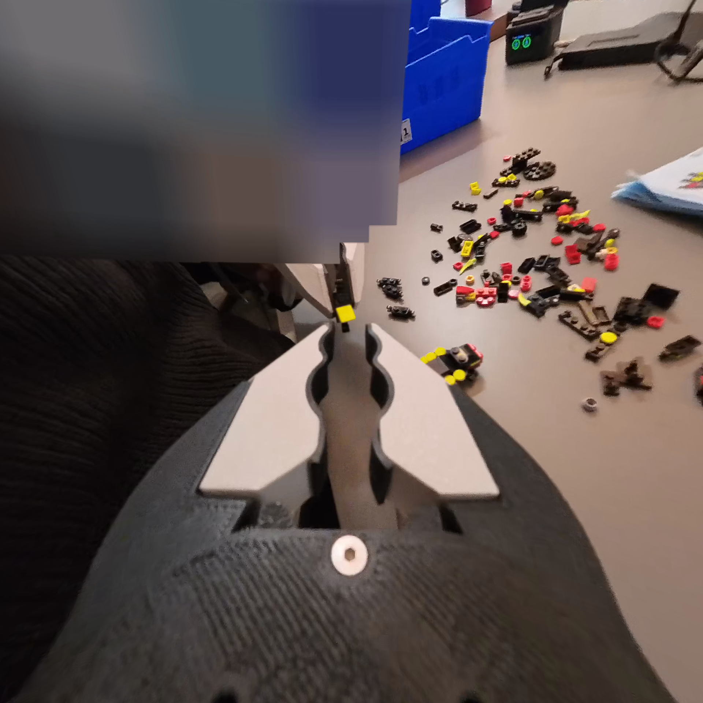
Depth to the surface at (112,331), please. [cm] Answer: 17.4 centimetres
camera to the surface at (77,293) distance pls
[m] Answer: 0.152 metres
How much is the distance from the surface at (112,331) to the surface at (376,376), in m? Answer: 0.166 metres
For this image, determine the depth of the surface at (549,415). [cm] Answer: 19.2 centimetres
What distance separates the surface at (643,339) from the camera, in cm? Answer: 20.0 centimetres
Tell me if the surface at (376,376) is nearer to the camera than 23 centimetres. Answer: yep
